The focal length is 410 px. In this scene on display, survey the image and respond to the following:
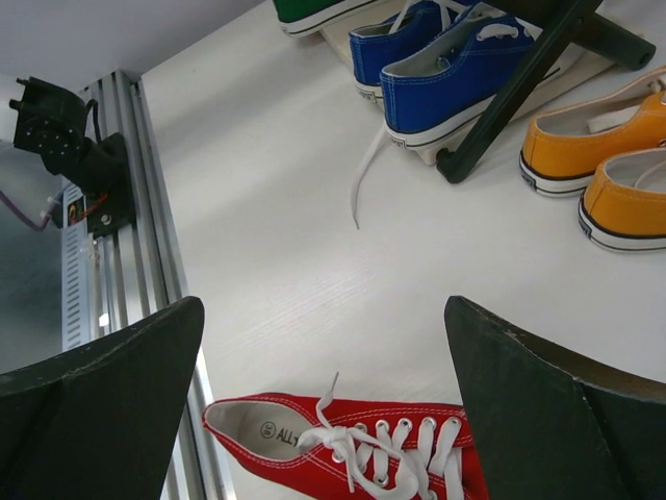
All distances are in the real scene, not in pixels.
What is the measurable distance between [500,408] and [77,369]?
98mm

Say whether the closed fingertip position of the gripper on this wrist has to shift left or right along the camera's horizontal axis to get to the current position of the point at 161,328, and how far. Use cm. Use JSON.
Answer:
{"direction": "left", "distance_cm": 4.4}

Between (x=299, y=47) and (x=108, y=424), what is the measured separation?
2.083ft

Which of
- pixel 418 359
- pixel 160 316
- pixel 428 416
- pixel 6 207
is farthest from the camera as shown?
pixel 6 207

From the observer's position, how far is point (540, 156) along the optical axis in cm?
34.1

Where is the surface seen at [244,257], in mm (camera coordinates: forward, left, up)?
(455, 99, -5)

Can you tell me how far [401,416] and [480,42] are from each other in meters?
0.33

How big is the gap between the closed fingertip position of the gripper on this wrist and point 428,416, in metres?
0.17

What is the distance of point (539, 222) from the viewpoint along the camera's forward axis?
1.194 feet

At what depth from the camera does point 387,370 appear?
0.35 metres

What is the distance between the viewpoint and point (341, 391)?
13.77 inches

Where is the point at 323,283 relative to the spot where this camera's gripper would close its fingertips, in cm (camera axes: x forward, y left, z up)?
(25.7, 0.6, -1.0)

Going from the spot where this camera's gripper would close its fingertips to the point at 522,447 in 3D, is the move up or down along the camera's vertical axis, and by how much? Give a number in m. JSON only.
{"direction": "down", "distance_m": 0.024}

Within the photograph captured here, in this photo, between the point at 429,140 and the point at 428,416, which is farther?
the point at 429,140

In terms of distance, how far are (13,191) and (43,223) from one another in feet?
0.48

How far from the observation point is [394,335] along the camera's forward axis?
14.10 inches

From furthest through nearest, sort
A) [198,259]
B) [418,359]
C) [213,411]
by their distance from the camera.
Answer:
[198,259], [418,359], [213,411]

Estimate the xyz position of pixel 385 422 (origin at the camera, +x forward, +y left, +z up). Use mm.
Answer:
(280, -36, -117)

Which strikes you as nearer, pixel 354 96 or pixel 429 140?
pixel 429 140

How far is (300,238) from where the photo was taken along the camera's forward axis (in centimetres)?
44.3

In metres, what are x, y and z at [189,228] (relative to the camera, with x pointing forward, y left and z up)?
(0.505, 0.178, 0.031)

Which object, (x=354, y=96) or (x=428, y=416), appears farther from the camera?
(x=354, y=96)

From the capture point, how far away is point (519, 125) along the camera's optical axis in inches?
16.56

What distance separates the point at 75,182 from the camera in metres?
0.56

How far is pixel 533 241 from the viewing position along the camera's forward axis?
14.10 inches

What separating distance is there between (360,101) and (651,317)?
380 mm

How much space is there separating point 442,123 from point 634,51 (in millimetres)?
193
